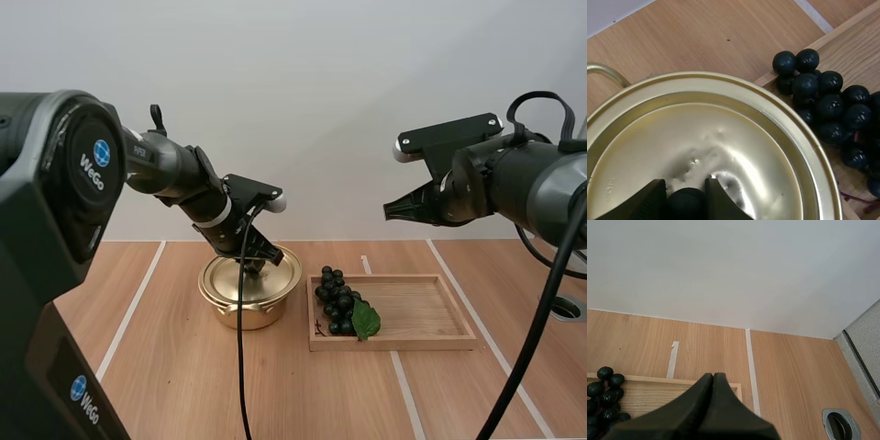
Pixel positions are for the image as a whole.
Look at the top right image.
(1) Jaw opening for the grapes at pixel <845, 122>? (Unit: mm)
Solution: about 21 millimetres
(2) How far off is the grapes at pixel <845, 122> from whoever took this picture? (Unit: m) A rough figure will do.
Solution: about 0.18 metres
